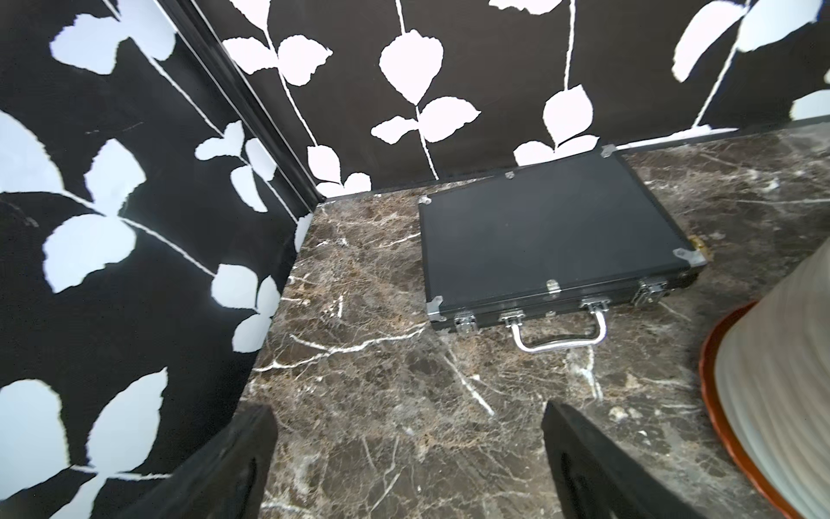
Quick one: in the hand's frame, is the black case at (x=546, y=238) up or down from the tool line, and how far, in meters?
down by 0.063

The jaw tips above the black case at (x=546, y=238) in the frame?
no

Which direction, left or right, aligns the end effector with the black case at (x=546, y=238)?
right

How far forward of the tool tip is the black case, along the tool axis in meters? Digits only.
0.271

